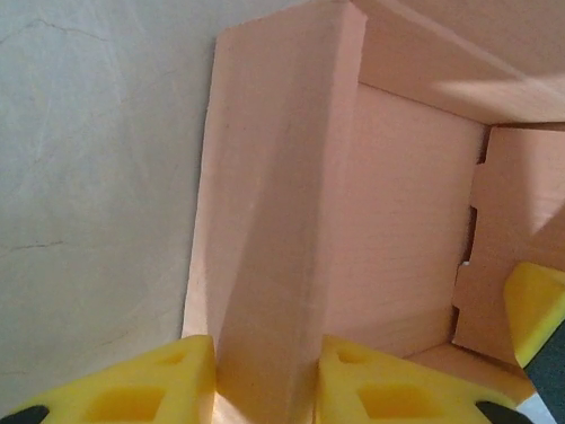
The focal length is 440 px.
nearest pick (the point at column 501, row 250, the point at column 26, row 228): the point at column 26, row 228
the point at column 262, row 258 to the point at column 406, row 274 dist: 4 inches
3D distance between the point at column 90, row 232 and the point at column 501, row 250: 6 inches
